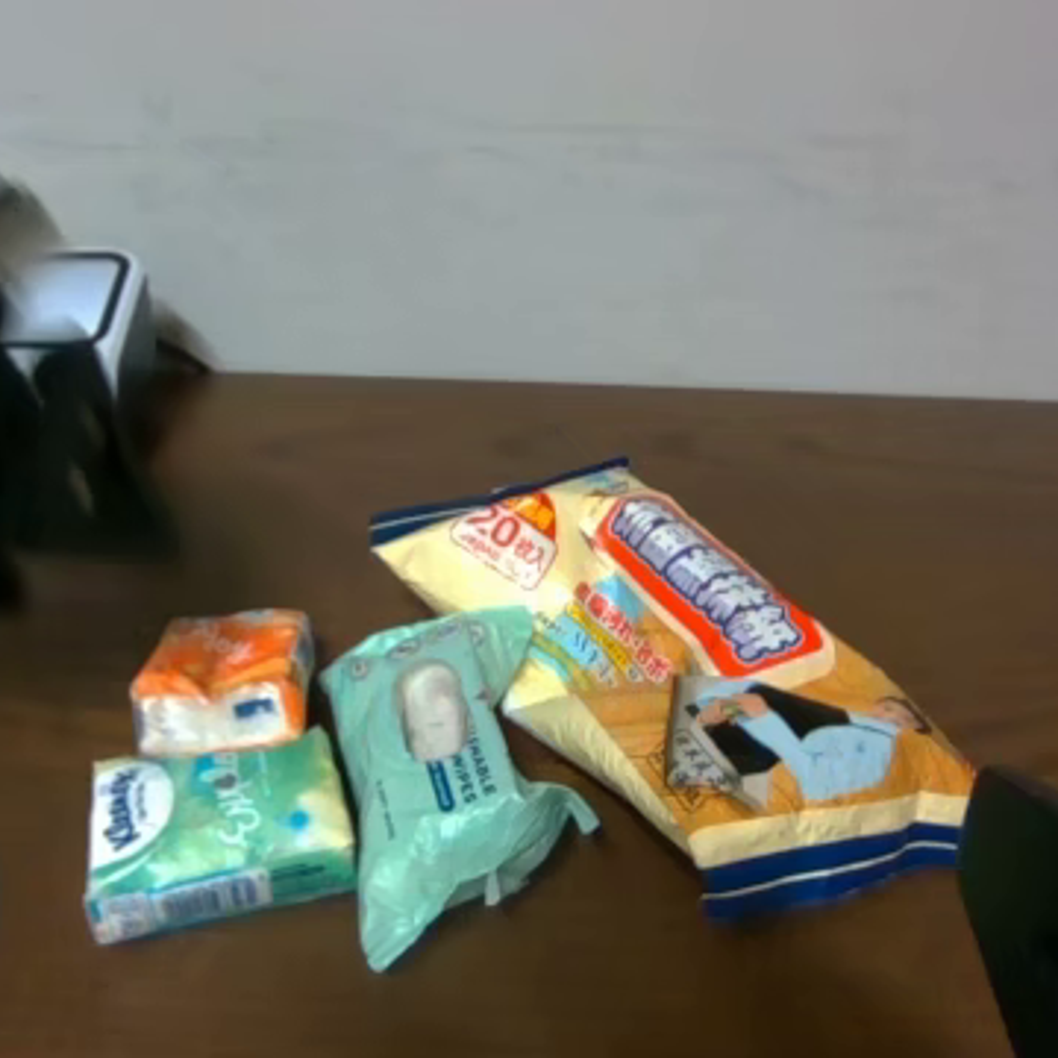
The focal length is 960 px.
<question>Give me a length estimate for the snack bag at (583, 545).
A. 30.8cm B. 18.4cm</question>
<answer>B</answer>
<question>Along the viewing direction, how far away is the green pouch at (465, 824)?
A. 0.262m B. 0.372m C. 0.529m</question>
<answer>A</answer>
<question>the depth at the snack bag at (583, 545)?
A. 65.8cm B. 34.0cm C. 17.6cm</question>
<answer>B</answer>
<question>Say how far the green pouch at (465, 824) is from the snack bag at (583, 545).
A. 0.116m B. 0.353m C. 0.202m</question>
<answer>A</answer>
